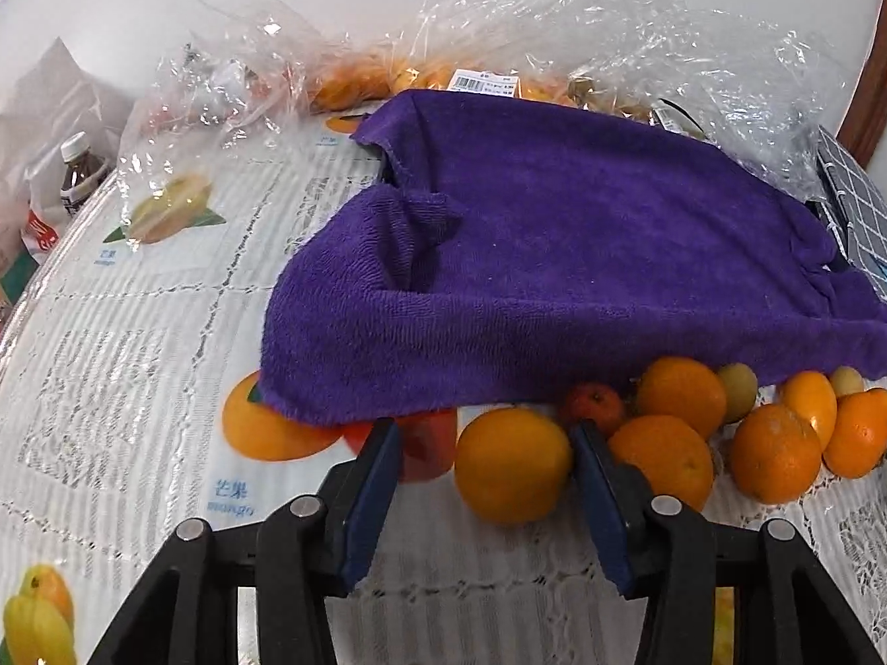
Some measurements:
Estimate the yellowish fruit at column 513, row 454's real width, not how big it looks in the image.
Options: 32 millimeters | 15 millimeters
32 millimeters
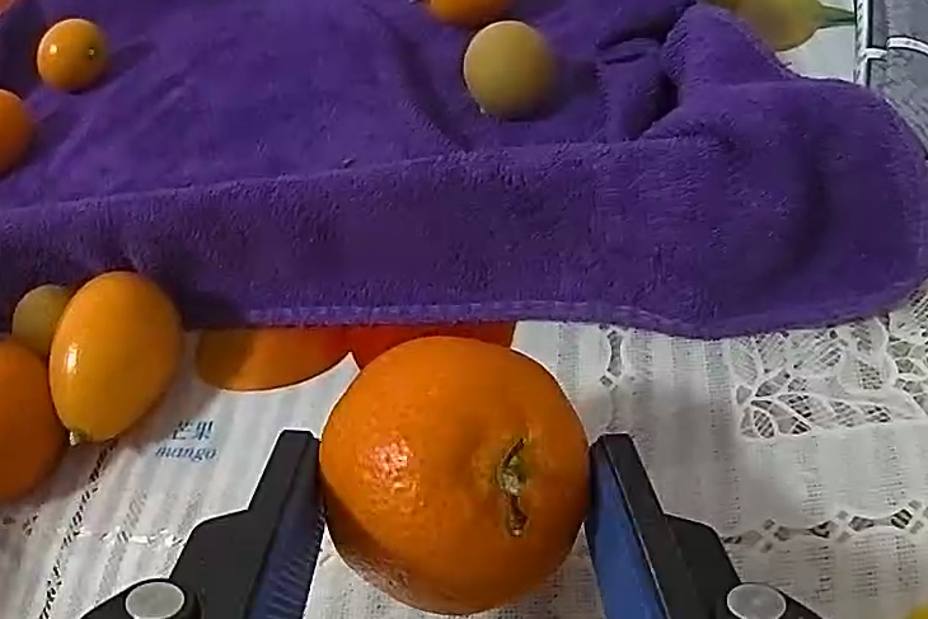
Estimate the large orange at column 450, row 453's real width, not how big it looks in the image.
Options: 37 millimeters | 26 millimeters
37 millimeters
